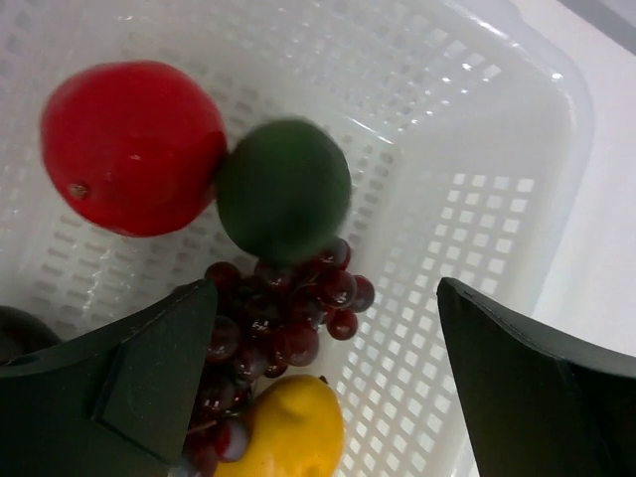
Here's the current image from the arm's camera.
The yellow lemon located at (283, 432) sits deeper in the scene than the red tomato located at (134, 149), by 1.9 in.
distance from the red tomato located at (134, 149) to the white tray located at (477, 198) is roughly 6.4 in
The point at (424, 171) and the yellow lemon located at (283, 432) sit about 6.5 in from each other.
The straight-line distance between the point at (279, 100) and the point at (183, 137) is 3.4 in.
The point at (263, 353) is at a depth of 7.3 in.
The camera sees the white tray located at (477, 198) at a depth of 8.0 in.
